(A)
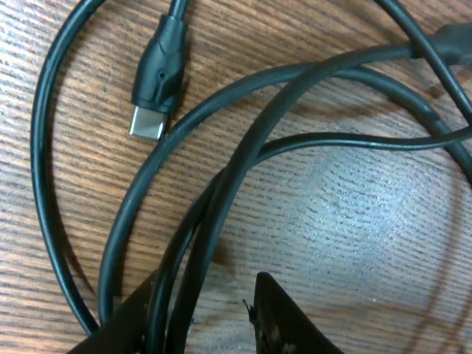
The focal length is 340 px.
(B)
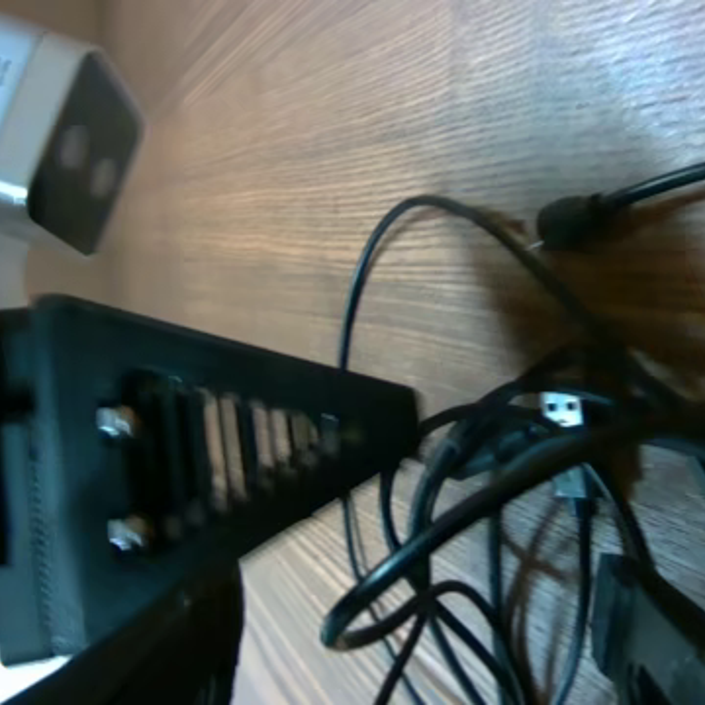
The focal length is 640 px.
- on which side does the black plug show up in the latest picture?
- right
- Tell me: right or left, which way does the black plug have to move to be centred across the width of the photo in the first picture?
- right
